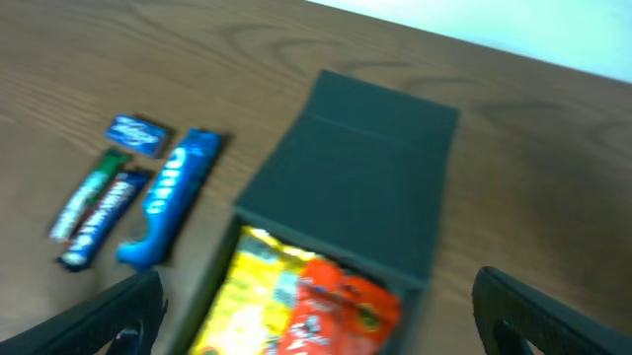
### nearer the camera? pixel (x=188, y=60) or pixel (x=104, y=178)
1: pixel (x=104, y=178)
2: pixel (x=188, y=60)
1

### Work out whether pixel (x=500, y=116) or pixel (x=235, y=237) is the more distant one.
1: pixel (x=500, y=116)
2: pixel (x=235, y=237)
1

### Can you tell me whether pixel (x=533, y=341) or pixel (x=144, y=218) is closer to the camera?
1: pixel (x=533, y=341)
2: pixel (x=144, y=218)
1

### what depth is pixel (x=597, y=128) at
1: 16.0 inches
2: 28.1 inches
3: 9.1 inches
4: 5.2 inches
1

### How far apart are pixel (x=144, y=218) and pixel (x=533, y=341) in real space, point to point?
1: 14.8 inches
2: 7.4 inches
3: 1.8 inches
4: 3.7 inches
1

